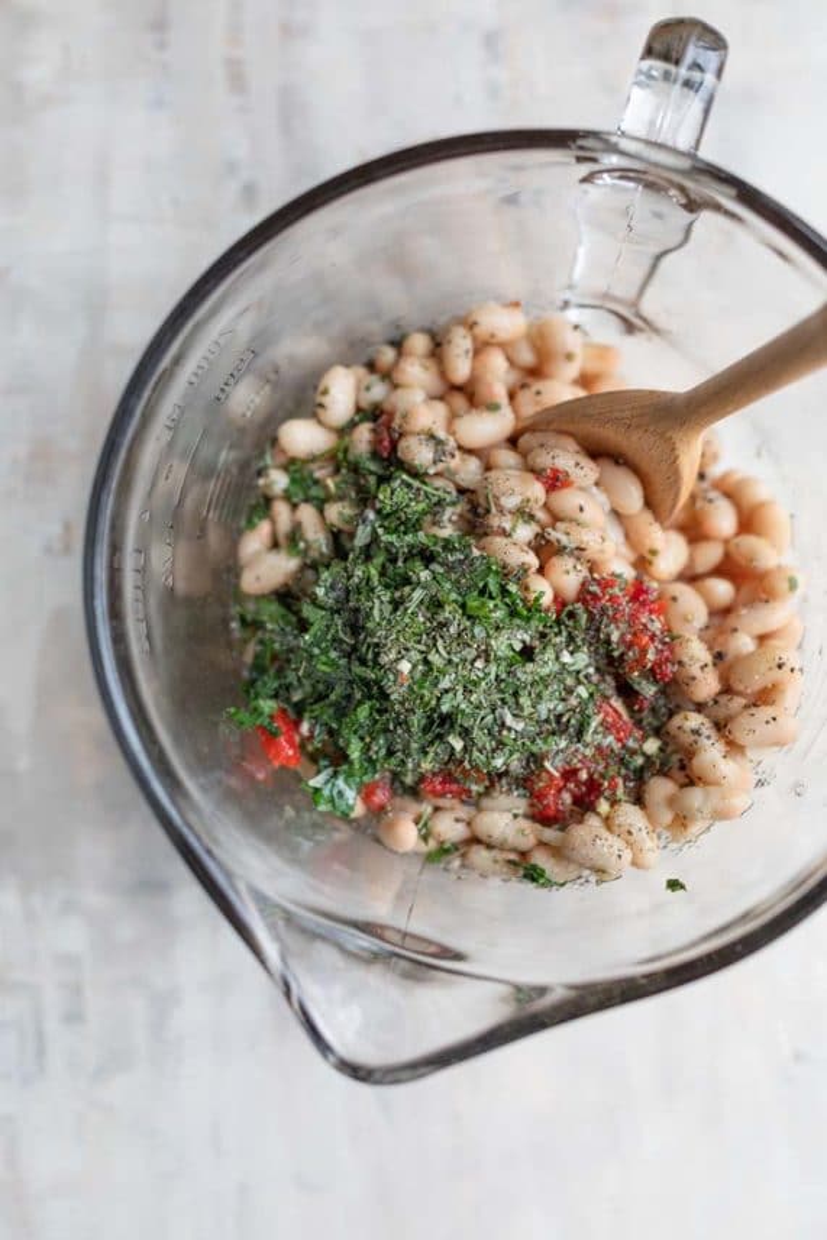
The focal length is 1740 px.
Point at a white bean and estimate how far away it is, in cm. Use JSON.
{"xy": [768, 677], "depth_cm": 45.0}
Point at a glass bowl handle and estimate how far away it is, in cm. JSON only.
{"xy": [639, 194], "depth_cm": 45.1}
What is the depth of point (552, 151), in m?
0.44
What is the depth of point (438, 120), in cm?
52.3
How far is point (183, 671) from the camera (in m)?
0.47
